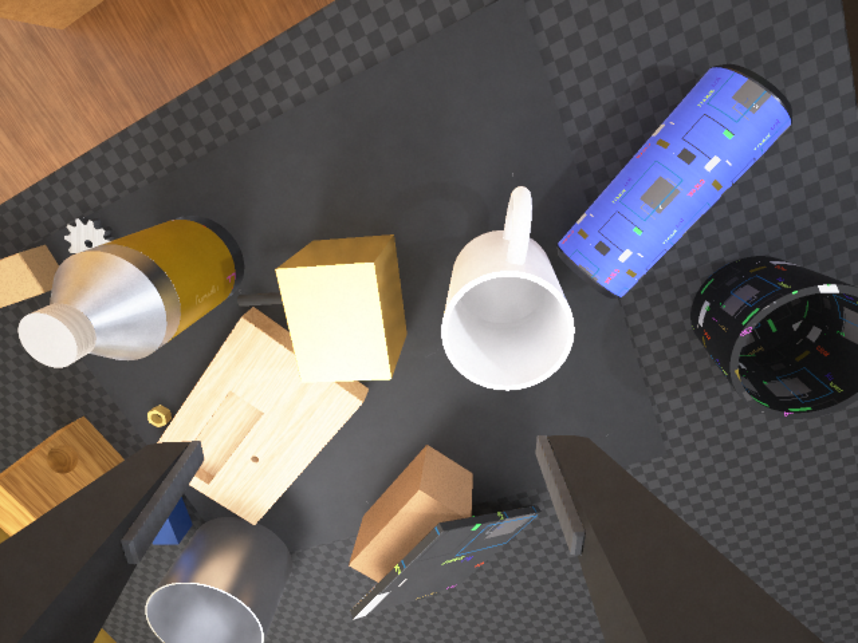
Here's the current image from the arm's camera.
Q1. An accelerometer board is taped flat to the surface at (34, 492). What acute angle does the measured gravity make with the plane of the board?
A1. 0°

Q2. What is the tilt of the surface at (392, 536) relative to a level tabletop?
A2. 0°

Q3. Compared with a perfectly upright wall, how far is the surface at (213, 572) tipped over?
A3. 1°

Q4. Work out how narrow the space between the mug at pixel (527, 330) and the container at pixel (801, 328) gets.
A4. 10 centimeters

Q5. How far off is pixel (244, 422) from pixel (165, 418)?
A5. 7 centimeters

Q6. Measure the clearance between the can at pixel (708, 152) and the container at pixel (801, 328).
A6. 5 centimeters

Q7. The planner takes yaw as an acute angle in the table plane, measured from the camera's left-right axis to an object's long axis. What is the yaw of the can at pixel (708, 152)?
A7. 54°

